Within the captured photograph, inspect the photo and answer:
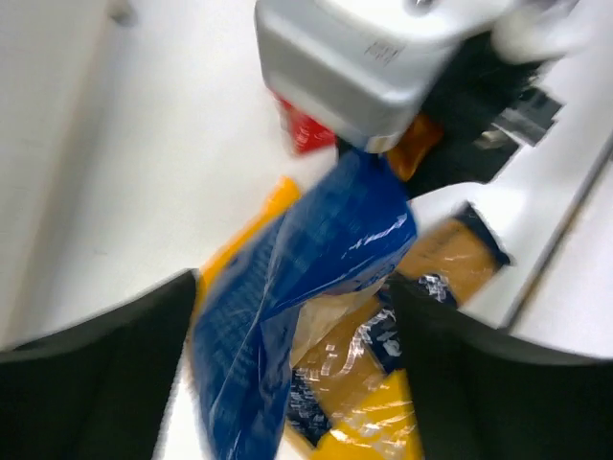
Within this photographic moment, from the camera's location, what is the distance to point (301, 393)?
0.305 metres

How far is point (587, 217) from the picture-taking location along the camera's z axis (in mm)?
432

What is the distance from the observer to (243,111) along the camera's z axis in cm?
41.8

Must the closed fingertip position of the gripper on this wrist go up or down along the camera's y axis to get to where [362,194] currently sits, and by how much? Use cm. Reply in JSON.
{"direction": "up", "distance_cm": 3.4}

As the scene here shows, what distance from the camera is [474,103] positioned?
122 millimetres

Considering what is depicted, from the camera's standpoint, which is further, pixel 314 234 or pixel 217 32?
pixel 217 32

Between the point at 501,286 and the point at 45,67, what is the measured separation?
50.4 centimetres

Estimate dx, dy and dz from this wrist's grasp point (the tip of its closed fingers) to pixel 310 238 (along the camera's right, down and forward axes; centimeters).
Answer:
(0.8, -1.5, 1.0)

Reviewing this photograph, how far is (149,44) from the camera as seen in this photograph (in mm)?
421

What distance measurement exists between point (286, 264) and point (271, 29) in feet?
0.307

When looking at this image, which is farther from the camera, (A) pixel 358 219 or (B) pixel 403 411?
(B) pixel 403 411

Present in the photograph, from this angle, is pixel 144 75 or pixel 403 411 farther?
pixel 144 75

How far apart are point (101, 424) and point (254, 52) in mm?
429

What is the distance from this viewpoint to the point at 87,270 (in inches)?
15.00

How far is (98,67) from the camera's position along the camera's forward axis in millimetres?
412

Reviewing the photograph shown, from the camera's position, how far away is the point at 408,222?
17.3 centimetres

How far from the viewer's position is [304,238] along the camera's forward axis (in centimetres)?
16.0

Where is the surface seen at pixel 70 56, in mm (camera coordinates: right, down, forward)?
(-217, -163, 342)

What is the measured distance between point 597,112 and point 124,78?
559 mm

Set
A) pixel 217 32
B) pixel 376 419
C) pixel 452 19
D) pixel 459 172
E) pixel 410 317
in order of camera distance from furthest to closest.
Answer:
1. pixel 217 32
2. pixel 376 419
3. pixel 459 172
4. pixel 410 317
5. pixel 452 19

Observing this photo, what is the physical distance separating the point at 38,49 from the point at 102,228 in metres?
0.174

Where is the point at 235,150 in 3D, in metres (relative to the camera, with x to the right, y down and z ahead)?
(-0.078, -0.090, 0.411)

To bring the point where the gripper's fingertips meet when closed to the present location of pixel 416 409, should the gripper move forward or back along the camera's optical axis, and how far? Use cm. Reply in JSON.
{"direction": "back", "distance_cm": 3.7}

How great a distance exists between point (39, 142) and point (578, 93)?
591 millimetres

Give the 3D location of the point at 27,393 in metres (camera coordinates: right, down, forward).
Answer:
(-0.045, 0.026, 0.060)

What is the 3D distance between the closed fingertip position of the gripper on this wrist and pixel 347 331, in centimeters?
19.5

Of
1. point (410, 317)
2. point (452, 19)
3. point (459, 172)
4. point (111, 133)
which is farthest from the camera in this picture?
point (111, 133)
